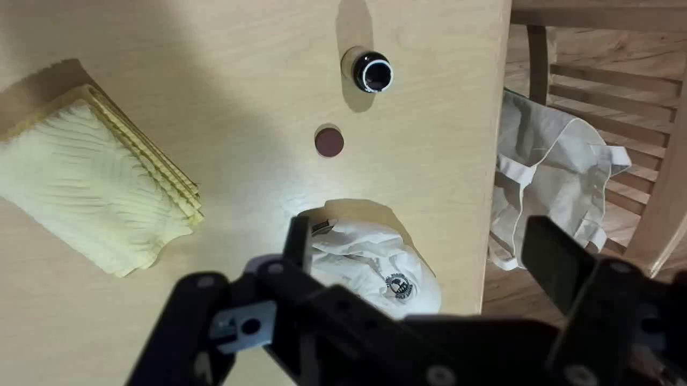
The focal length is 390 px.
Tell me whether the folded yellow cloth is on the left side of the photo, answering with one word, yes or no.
Yes

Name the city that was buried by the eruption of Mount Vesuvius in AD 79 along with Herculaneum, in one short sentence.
Pompeii was buried along with Herculaneum.

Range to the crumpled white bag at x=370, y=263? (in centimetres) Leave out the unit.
62.1

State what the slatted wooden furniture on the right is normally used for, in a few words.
Sitting on

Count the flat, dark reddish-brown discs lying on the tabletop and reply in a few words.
One disc

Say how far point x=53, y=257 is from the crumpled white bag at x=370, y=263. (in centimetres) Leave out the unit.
44.2

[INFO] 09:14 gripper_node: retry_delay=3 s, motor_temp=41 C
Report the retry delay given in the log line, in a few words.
3 s

